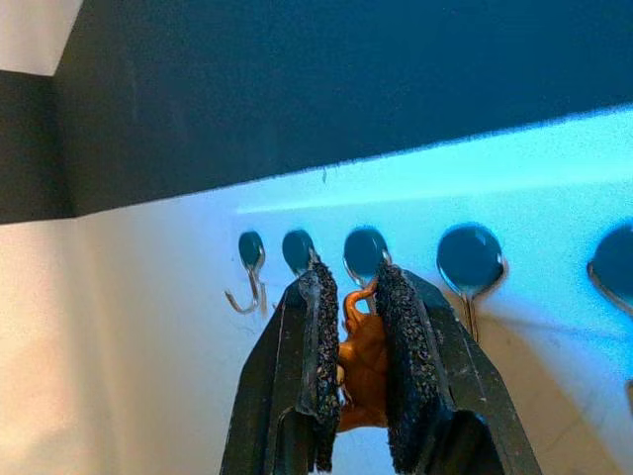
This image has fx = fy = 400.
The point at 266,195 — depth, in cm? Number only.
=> 18.6
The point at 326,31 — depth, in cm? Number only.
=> 14.7
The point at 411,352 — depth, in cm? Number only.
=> 7.6
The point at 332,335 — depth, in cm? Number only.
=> 8.0
